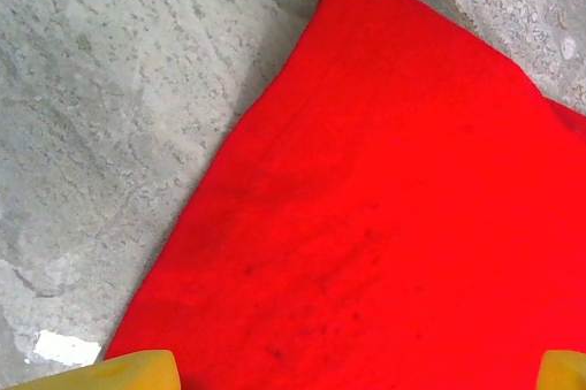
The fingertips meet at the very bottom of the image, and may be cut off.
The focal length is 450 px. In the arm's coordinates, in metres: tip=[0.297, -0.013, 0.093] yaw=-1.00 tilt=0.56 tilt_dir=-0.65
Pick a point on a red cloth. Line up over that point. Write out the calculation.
Red cloth: pixel (408, 226)
Going straight down, the gripper lands at: (244, 256)
Offset right in the image ≈ 0.071 m
Offset up in the image ≈ 0.000 m
Image right, in the arm's axes = (cos(yaw), sin(yaw)) = (cos(-1.00), sin(-1.00)) = (0.540, -0.841)
Image up, in the arm's axes = (-sin(yaw), cos(yaw)) = (0.841, 0.540)
Move = offset right × image right + offset up × image up = 0.071 × (0.540, -0.841) + 0.000 × (0.841, 0.540) = (0.038, -0.060) m
Target = tip + move = (0.297, -0.013) + (0.038, -0.060) = (0.335, -0.073) m
Length of the move = √(0.038² + (-0.060)²) = 0.071 m
Lined up before the move (within 0.02 m)? 0.071 ≥ 0.02, so no
